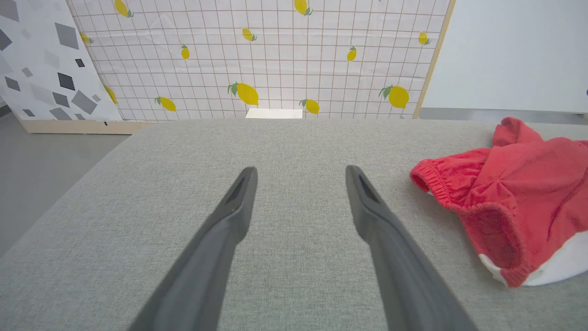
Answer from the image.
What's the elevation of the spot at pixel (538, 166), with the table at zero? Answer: The spot at pixel (538, 166) is 3.5 cm above the table.
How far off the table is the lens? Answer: The camera is 18.7 cm above the table.
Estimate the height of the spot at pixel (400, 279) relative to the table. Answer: The spot at pixel (400, 279) is 12.2 cm above the table.
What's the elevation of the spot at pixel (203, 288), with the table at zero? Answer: Relative to the table, the height of the spot at pixel (203, 288) is 12.5 cm.
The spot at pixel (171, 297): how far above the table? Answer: Relative to the table, the height of the spot at pixel (171, 297) is 13.0 cm.
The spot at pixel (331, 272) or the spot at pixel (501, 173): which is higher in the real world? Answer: The one that's higher is the spot at pixel (501, 173).
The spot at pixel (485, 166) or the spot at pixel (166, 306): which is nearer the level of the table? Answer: The one that's lower is the spot at pixel (485, 166).
